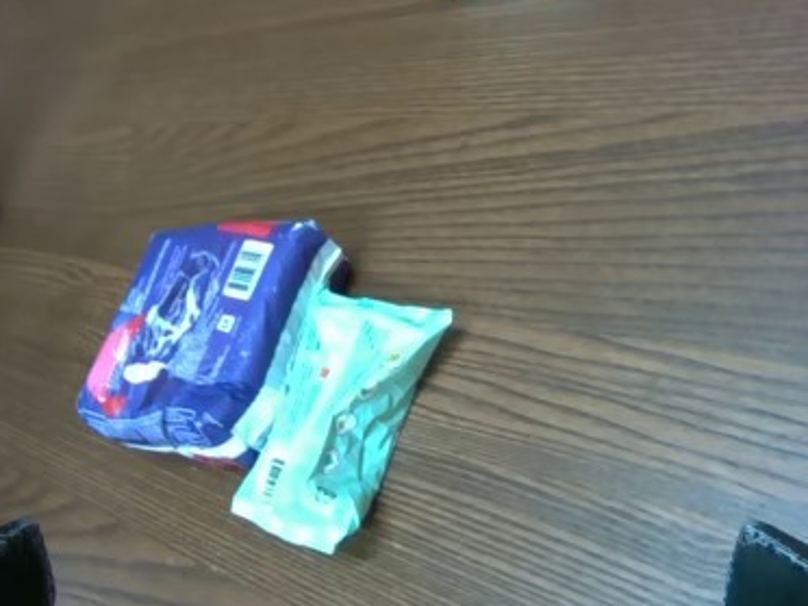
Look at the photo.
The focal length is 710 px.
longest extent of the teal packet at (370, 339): 12.1 centimetres
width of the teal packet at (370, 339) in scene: 5.9 centimetres
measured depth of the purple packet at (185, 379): 35.3 centimetres
